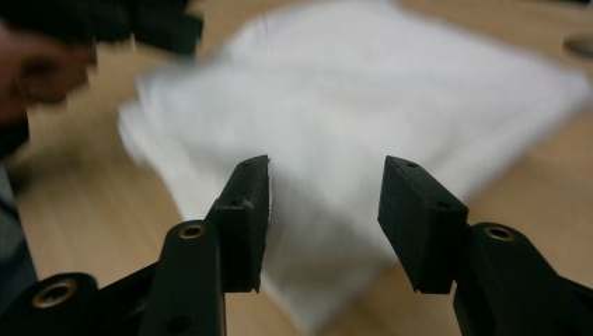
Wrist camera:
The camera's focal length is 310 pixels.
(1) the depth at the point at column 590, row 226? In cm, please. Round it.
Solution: 20 centimeters.
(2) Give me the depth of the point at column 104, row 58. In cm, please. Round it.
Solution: 50 centimeters.
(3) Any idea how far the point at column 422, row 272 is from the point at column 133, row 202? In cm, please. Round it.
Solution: 27 centimeters.
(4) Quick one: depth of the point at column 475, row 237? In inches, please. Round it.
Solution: 3 inches.
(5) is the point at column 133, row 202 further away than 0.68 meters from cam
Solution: No.
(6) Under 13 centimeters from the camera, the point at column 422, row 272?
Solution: Yes.
